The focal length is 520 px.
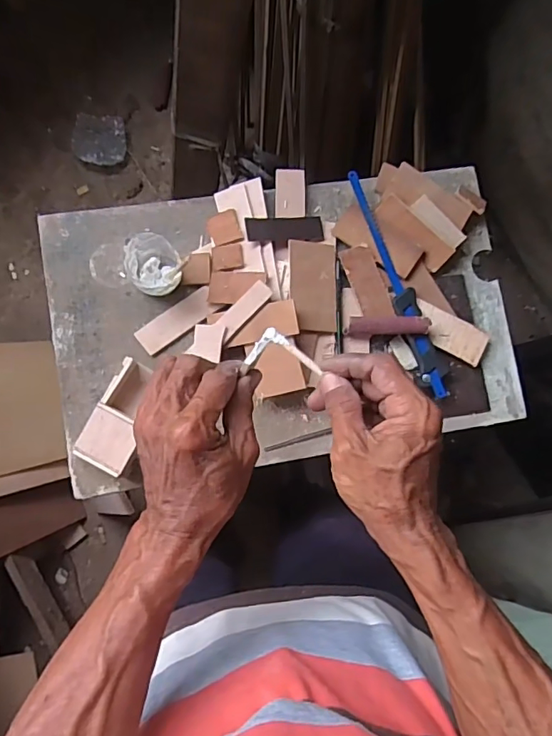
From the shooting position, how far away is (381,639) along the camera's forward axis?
0.411 m

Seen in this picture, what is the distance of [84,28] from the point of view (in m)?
1.182

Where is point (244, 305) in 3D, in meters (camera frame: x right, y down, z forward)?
(-0.038, -0.074, 0.612)

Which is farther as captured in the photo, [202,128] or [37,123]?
[37,123]

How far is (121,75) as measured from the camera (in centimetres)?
120.8

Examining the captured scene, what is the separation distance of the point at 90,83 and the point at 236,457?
1.204 meters

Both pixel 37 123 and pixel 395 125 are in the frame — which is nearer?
pixel 395 125

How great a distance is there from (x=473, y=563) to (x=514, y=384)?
63.9cm

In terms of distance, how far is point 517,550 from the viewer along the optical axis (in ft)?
3.423

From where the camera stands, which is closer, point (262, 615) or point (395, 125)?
point (262, 615)

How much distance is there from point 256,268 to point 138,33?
89.0 cm

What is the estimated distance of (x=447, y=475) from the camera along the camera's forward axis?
1.258 meters

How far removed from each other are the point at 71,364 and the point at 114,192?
2.375ft

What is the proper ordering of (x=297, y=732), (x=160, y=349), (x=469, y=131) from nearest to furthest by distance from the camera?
(x=297, y=732)
(x=160, y=349)
(x=469, y=131)

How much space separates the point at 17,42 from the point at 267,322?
1.067 m

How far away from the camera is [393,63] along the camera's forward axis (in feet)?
2.930

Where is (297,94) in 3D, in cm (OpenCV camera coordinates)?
(4.0, -49.8, 94.1)

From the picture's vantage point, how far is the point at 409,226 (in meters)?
0.656

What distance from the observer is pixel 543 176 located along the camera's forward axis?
1.018 meters

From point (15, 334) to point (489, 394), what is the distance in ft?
3.288

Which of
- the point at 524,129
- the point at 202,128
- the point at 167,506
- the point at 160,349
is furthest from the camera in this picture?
the point at 524,129

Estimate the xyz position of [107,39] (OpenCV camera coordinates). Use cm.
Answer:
(-38.7, -75.4, 118.6)

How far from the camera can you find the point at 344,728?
0.887ft
